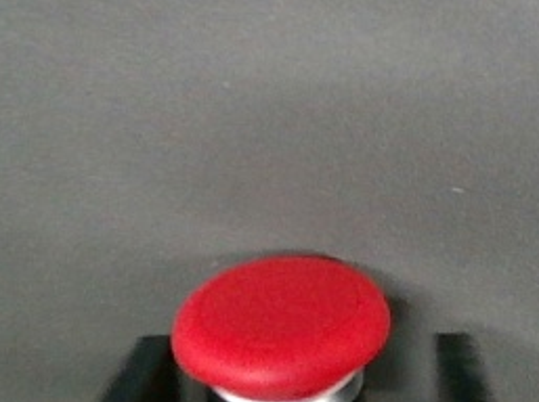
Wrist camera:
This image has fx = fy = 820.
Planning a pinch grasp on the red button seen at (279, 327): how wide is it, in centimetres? roughly 3.8 cm
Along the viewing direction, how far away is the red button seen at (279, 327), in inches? roughly 5.5 in
